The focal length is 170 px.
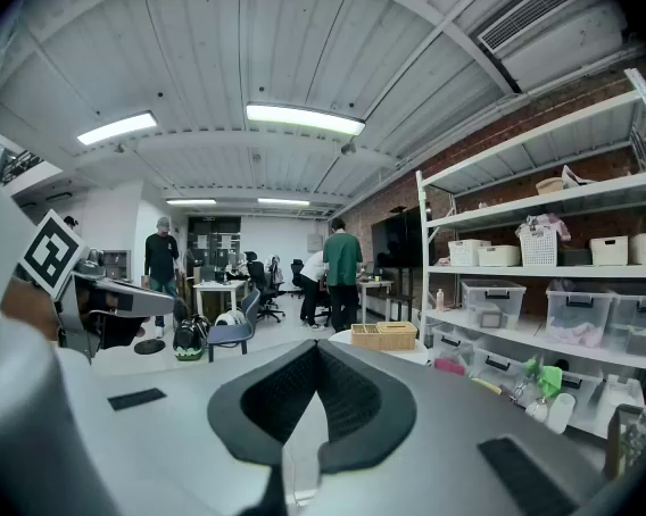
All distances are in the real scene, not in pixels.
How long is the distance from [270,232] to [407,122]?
4.682 meters

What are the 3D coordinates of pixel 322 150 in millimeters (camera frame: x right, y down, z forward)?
(-4, -1599, 2333)

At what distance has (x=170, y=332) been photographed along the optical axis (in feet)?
6.615

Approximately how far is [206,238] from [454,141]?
21.503 feet

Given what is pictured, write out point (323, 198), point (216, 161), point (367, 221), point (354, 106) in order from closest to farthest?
point (354, 106), point (216, 161), point (367, 221), point (323, 198)

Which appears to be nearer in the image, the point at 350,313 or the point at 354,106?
the point at 354,106

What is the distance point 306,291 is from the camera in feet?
8.599

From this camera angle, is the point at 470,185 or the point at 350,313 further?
the point at 350,313

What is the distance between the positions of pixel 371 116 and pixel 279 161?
1.815m

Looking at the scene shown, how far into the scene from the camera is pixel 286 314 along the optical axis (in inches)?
134.95

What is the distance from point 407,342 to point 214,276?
2758 millimetres

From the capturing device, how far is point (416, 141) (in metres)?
2.218

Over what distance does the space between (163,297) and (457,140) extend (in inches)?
110.37

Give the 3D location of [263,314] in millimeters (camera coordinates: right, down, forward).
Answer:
(-1141, 1076, 3096)

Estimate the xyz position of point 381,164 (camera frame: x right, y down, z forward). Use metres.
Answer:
(1.005, -1.613, 2.683)

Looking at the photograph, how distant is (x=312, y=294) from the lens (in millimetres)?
2595

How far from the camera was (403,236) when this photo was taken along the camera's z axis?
2.098 meters

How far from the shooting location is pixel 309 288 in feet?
8.500

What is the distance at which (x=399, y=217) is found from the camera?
2.131 metres

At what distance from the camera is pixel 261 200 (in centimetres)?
383.5

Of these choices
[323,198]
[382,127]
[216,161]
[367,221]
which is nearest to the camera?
[382,127]

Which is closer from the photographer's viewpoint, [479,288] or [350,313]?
[479,288]

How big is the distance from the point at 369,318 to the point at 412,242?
181.0cm
